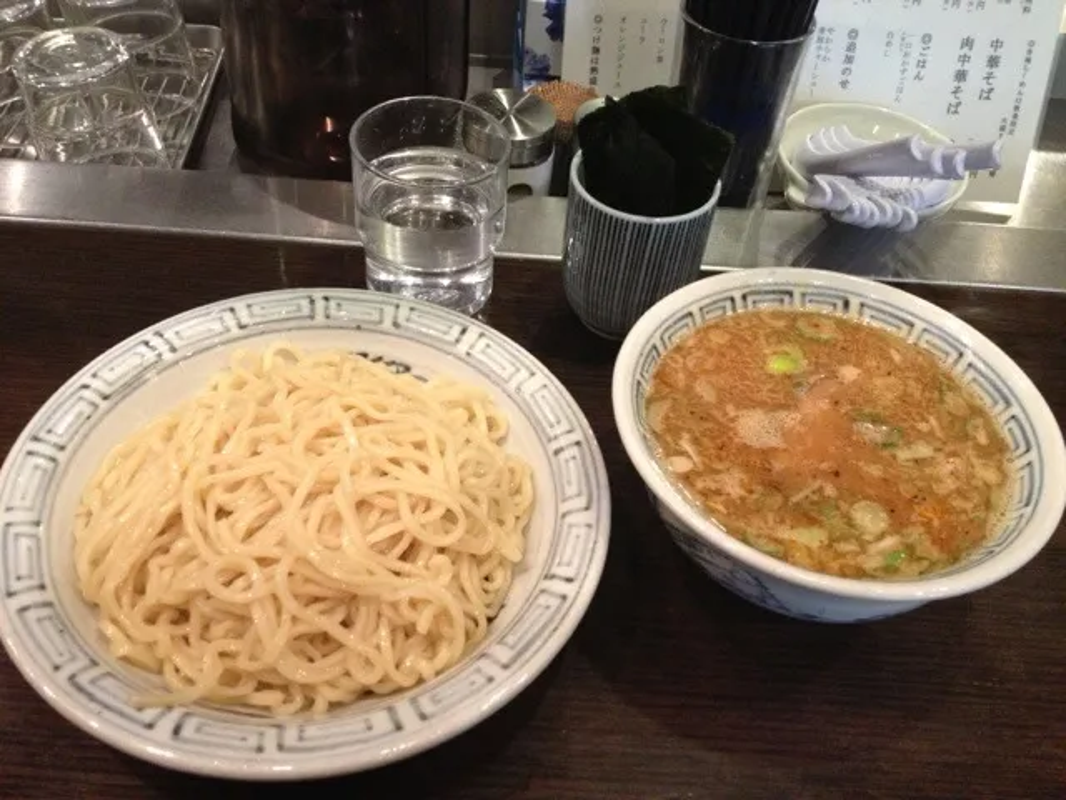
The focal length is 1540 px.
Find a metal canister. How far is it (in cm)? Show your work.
Location: (523, 137)
Edge pixels: (508, 89), (542, 195)
Apparent size = √((542 - 508)² + (195 - 89)²) = 111 px
Real size ≈ 5.7 cm
Depth = focal length × real size / apparent size = 1540 × 5.7 / 111 = 79.1 cm
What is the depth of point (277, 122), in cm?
79.6
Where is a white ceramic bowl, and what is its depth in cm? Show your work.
Location: (861, 129)
Edge pixels: (782, 134), (968, 177)
Apparent size = √((968 - 782)² + (177 - 134)²) = 191 px
Real size ≈ 10.3 cm
Depth = focal length × real size / apparent size = 1540 × 10.3 / 191 = 83.0 cm
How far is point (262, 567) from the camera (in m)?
0.579
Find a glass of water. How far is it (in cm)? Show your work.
Location: (430, 199)
Edge pixels: (420, 97), (443, 305)
Apparent size = √((443 - 420)² + (305 - 97)²) = 209 px
Real size ≈ 9.8 cm
Depth = focal length × real size / apparent size = 1540 × 9.8 / 209 = 72.2 cm
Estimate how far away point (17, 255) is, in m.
0.730
